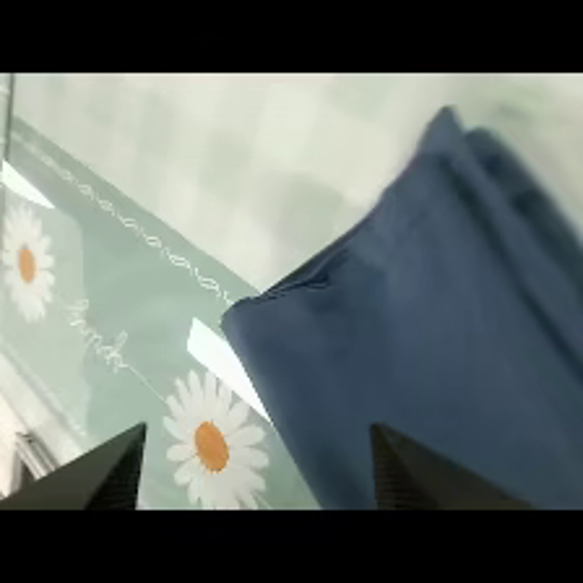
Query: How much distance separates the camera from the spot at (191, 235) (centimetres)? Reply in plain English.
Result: Its depth is about 42cm.
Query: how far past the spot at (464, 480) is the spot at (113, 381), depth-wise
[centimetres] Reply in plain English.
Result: That's about 40cm.
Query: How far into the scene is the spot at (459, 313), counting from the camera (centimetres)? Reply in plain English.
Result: 29cm.
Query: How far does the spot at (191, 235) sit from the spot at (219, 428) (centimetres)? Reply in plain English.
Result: I get 14cm.
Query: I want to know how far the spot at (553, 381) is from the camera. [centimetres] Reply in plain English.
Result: 26cm.
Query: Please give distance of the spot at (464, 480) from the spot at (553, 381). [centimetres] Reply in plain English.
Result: About 14cm, straight-line.
